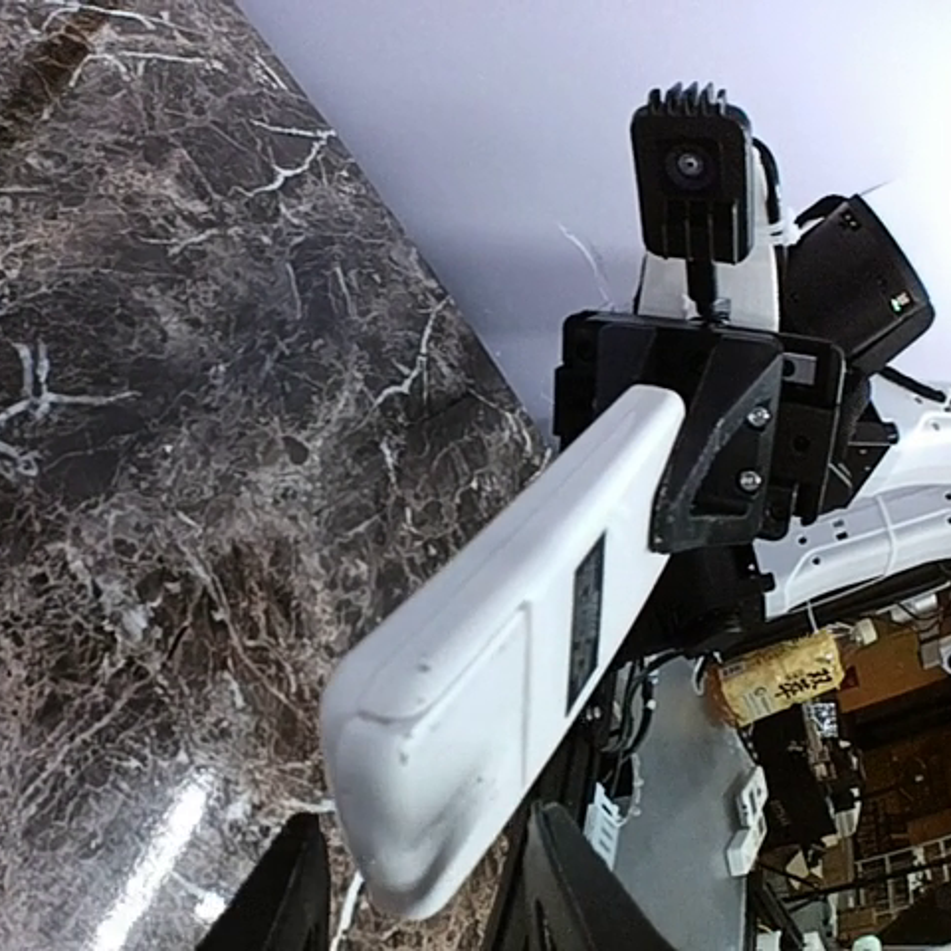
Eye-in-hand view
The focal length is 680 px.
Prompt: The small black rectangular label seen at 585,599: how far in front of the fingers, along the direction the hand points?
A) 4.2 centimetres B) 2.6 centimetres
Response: A

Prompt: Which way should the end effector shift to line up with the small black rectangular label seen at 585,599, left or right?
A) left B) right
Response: B

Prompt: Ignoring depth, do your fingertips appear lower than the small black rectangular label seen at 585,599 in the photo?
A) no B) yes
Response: B

